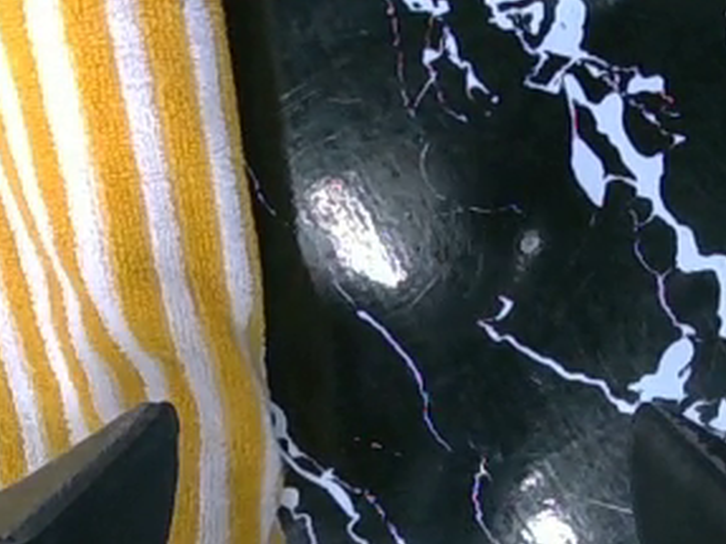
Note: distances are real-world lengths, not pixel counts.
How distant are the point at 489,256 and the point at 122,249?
89 millimetres

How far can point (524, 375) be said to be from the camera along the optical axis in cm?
24.8

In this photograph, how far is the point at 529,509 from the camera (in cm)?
26.0

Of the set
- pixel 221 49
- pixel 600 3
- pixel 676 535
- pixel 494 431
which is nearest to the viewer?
pixel 676 535

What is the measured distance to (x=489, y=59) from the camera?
0.226 m

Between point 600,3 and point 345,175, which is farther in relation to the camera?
point 345,175

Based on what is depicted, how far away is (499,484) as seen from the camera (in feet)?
0.853

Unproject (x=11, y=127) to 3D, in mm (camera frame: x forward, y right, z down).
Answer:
(244, -85, -35)

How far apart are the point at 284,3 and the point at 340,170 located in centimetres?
4.1

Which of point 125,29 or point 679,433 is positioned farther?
point 125,29

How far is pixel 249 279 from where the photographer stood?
246 millimetres

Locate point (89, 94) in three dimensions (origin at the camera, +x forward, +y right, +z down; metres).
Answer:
(0.235, -0.063, -0.041)

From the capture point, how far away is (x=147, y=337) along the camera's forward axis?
9.71 inches

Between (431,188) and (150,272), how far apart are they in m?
0.071

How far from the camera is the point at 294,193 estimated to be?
0.824 feet

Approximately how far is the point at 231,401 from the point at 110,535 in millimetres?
129

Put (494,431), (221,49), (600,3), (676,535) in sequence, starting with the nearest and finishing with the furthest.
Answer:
(676,535) → (600,3) → (221,49) → (494,431)

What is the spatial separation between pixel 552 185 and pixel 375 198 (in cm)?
4.4

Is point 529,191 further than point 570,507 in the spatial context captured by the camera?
No

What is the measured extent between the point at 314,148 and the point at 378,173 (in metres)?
0.017

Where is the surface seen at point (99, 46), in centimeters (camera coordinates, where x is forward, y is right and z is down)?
(23.2, -6.0, -5.2)

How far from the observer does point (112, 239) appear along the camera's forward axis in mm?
243

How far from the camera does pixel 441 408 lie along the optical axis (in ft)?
0.847
